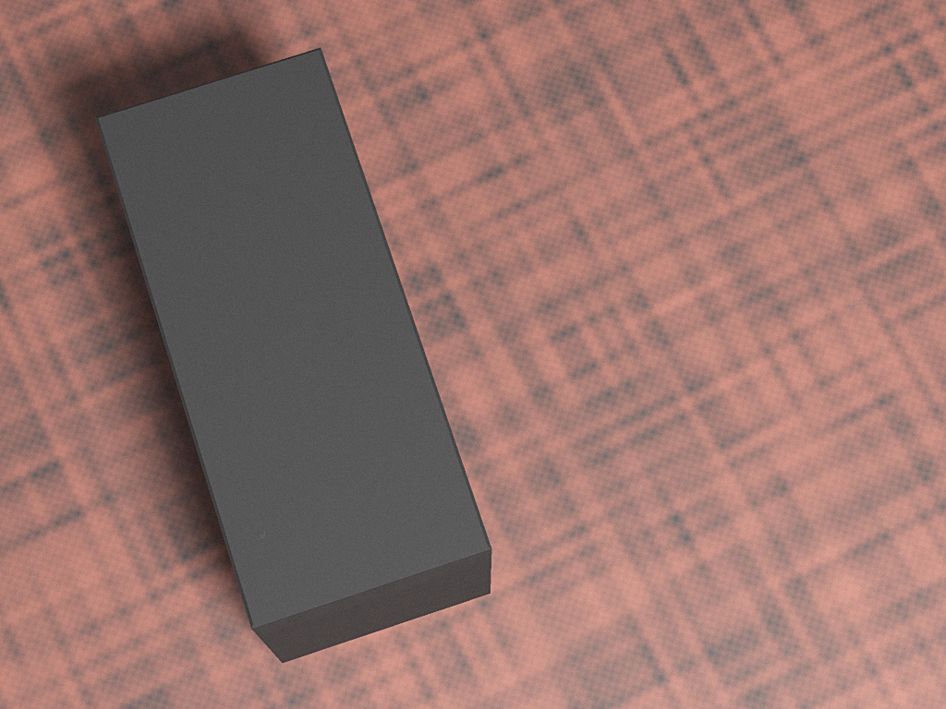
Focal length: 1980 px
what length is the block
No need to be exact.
~105mm
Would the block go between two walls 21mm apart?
no
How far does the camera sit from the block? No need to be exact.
~334mm
